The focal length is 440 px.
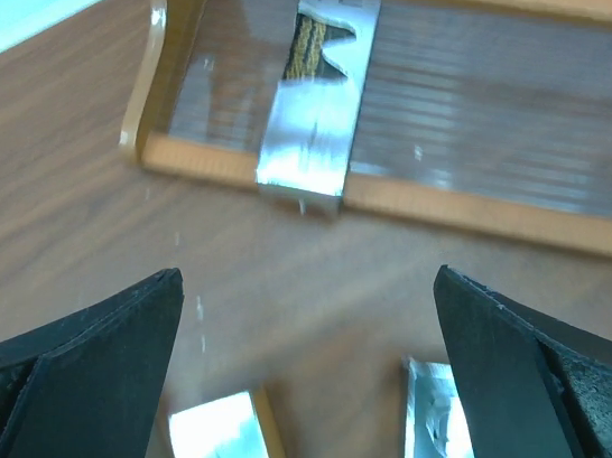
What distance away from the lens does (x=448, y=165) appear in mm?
291

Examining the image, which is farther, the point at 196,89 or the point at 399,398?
the point at 196,89

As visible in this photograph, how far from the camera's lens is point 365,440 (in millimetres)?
262

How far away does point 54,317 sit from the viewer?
0.29 m

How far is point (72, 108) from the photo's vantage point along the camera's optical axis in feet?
1.05

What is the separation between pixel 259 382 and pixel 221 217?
108mm

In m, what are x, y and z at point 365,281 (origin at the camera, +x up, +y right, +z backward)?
(-0.034, 0.038, -0.281)

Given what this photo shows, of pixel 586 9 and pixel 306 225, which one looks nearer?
pixel 586 9

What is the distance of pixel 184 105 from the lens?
30.7cm

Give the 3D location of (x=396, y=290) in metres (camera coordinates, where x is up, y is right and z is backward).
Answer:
(-0.039, 0.057, -0.279)

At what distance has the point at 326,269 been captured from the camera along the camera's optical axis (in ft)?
0.93

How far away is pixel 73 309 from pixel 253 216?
0.13 meters

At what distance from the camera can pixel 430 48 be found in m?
0.31

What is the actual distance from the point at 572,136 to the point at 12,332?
0.39 meters

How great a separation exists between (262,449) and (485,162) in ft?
0.72

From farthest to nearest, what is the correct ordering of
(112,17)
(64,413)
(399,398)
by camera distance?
1. (112,17)
2. (399,398)
3. (64,413)

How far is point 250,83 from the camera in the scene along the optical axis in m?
0.30

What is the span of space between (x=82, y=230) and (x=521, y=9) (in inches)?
11.14

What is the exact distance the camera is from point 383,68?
307mm

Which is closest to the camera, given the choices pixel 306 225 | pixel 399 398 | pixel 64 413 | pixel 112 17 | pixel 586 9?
pixel 64 413

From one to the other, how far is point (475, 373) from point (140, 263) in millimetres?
236

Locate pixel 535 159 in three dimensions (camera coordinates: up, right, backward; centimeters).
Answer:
(4.6, 15.2, -28.8)

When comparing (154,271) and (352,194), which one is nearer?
(352,194)
